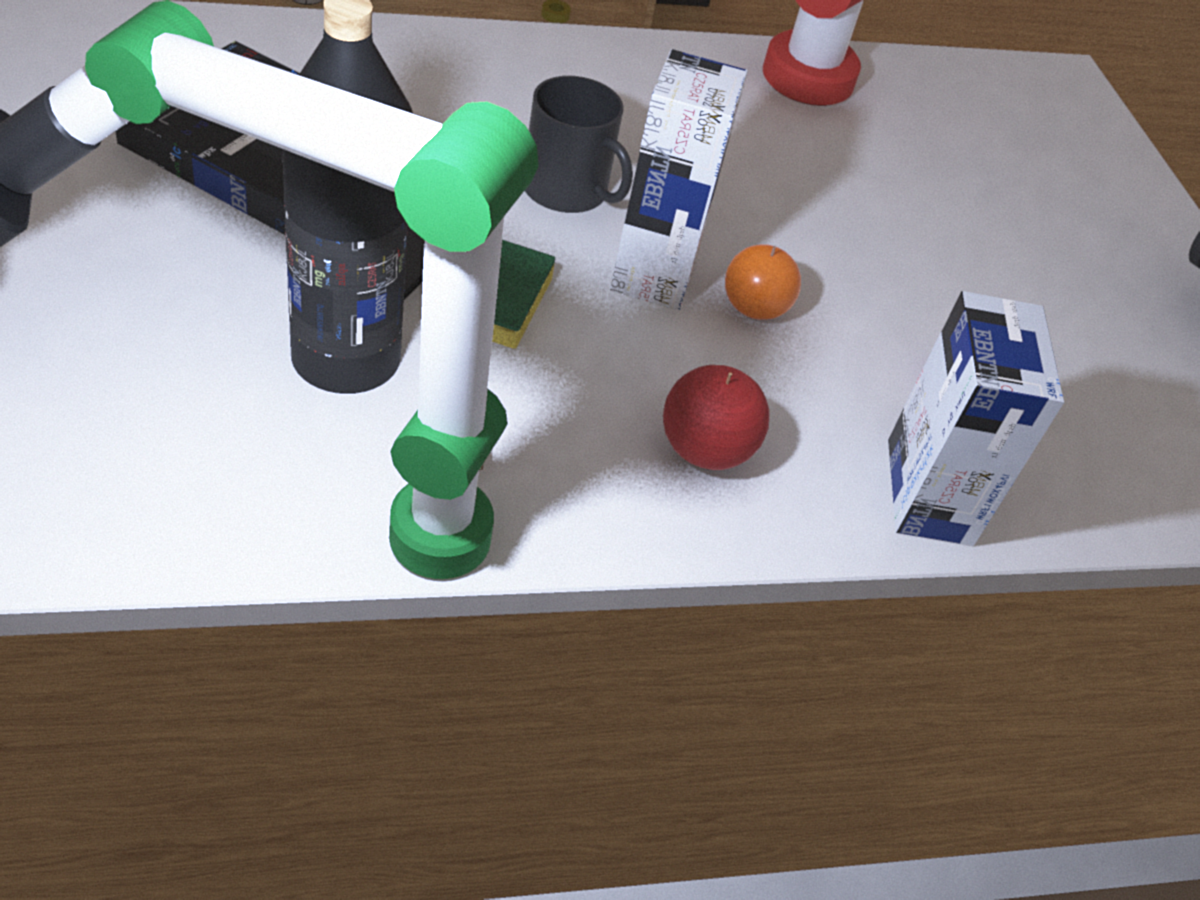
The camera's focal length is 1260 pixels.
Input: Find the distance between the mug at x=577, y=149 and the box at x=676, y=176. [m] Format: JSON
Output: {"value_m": 0.148}
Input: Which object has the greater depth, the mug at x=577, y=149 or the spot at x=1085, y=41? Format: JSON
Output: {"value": "spot at x=1085, y=41"}
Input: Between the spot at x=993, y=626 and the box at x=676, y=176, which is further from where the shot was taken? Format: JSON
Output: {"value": "spot at x=993, y=626"}
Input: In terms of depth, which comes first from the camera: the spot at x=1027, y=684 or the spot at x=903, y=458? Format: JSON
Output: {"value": "spot at x=903, y=458"}
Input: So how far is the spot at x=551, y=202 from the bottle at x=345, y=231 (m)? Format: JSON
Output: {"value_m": 0.345}
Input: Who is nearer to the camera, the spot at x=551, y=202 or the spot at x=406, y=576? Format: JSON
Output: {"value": "spot at x=406, y=576"}
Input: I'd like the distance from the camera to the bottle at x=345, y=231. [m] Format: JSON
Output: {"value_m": 0.872}
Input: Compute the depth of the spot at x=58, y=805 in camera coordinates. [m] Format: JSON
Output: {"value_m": 1.602}
